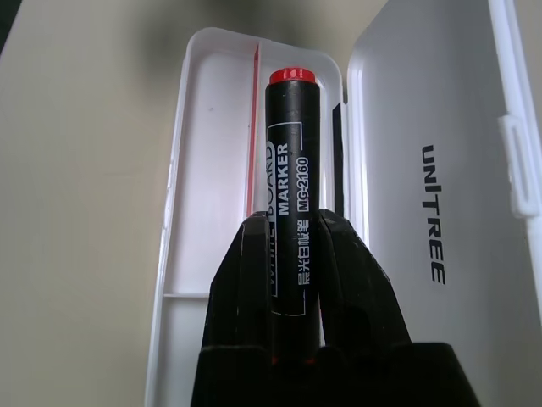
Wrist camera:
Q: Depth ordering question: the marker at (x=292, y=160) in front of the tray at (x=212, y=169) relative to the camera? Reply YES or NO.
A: YES
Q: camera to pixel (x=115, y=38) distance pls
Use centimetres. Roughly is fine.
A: 18cm
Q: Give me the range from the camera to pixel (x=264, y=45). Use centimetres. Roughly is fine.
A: 20cm
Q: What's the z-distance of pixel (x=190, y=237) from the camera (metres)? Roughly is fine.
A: 0.16m
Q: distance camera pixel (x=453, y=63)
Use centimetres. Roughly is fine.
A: 12cm
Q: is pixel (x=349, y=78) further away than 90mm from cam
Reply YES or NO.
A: YES
